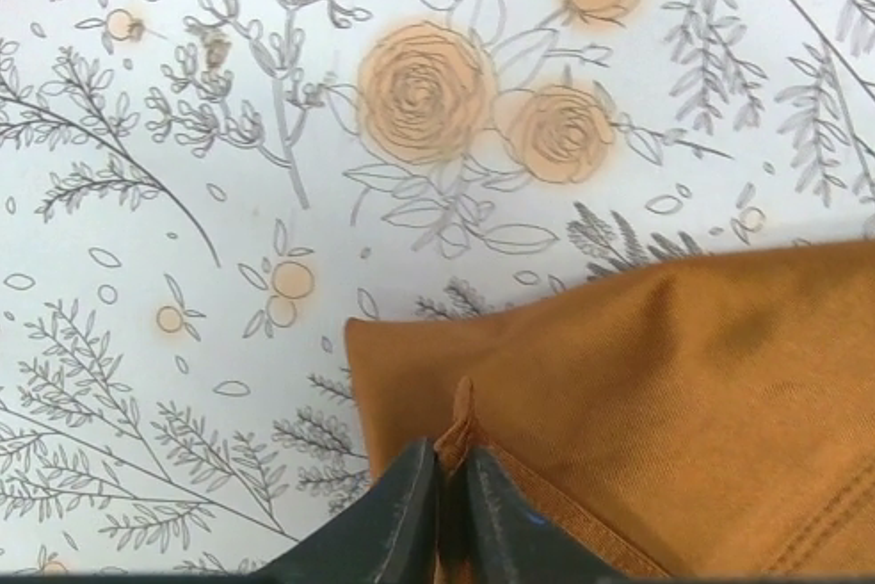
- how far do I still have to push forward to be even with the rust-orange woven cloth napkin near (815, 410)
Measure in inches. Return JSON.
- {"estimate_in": 1.0}
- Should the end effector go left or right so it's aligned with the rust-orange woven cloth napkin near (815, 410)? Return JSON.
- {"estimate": "right"}
